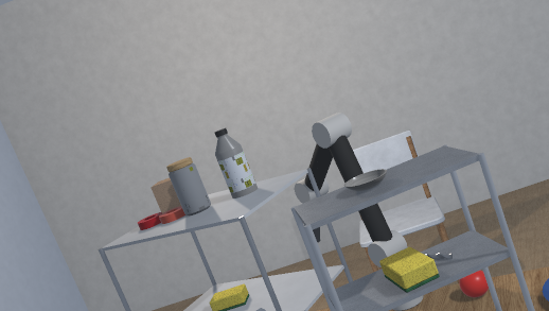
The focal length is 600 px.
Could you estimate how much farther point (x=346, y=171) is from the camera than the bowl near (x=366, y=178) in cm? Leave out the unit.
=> 67
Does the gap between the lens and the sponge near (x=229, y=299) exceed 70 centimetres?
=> Yes
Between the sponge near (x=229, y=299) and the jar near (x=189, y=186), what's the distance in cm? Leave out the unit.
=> 31
